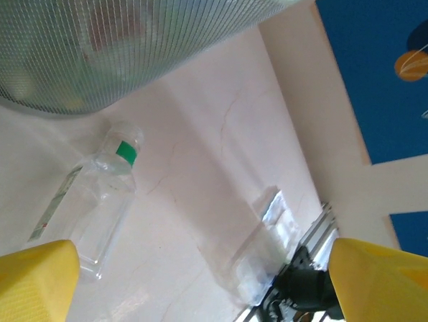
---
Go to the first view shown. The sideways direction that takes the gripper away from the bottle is right.
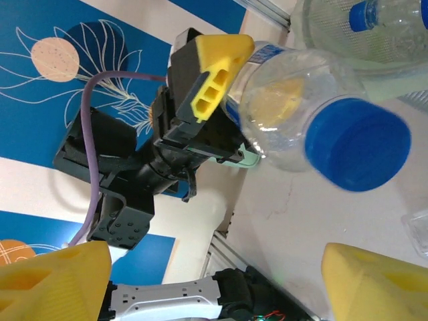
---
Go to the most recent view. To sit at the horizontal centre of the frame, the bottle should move left.
